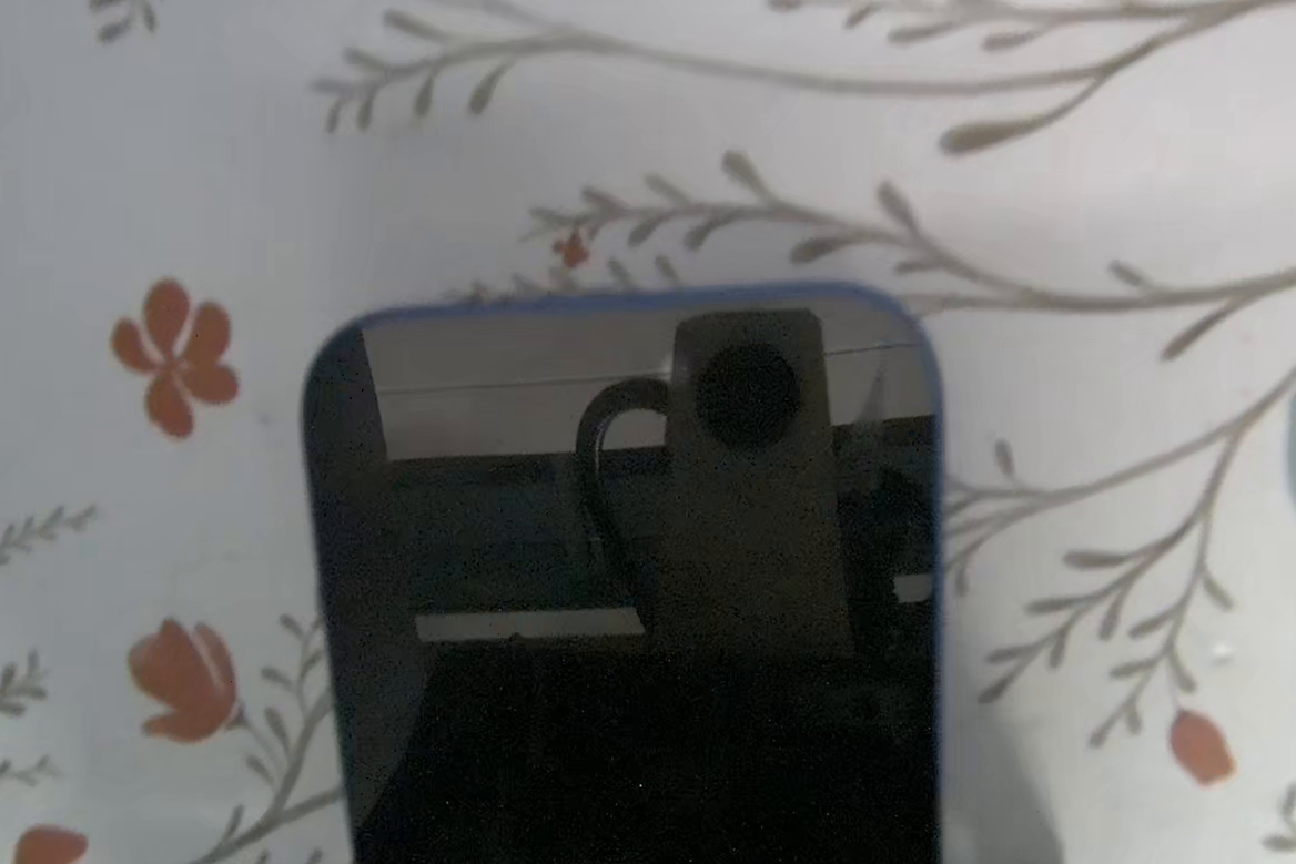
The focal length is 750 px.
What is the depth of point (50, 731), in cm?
10.1
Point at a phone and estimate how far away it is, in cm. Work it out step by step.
Pixel: (623, 491)
Opposite edges: (341, 733), (935, 733)
Size in pixels = 935 - 341 = 594 px
Actual size ≈ 7.6 cm
Depth = focal length · actual size / size in pixels = 750 · 7.6 / 594 = 9.6 cm
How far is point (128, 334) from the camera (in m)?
0.093
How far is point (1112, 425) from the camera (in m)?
0.087
